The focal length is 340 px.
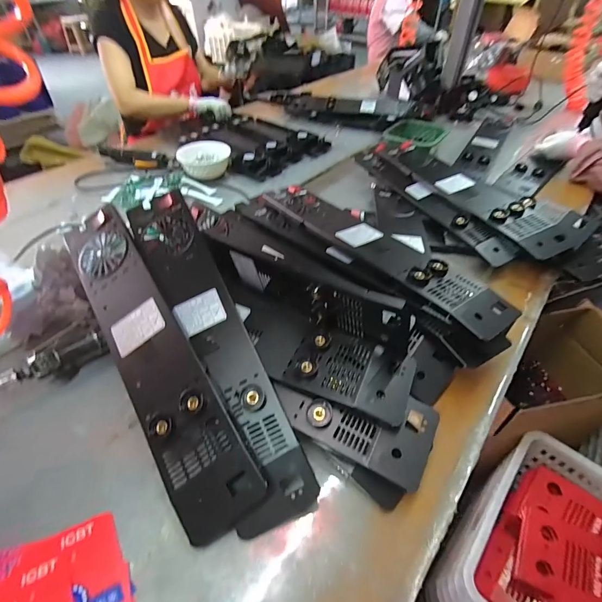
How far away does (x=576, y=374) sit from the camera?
3.379ft

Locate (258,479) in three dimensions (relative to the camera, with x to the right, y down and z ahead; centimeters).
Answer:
(-4.3, 18.1, 34.2)

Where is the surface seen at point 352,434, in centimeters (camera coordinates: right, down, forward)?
(5.9, 15.3, 38.4)

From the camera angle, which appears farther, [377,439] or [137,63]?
[137,63]

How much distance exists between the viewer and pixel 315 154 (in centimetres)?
108.3

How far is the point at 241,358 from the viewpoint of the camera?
42.8 cm

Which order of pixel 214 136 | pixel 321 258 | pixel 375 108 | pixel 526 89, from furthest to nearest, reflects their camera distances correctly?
pixel 526 89
pixel 375 108
pixel 214 136
pixel 321 258

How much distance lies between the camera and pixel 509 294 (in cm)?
61.6

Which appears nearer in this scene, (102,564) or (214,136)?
(102,564)

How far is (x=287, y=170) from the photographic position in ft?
3.333

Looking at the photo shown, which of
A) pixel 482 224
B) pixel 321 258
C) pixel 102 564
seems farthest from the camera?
pixel 482 224

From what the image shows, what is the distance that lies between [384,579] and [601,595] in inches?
28.79

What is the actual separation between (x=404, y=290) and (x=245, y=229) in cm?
31.6

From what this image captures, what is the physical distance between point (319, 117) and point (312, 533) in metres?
1.364

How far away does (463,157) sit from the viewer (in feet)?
3.286

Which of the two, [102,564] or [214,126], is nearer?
[102,564]

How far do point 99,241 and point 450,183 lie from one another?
71.6cm

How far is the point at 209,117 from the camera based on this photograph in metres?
1.275

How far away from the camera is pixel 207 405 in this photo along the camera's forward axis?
383 mm

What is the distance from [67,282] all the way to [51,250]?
56 millimetres

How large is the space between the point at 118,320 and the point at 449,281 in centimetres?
47.2

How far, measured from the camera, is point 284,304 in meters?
0.519

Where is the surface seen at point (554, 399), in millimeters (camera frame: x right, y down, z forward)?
(811, 316, 1080)
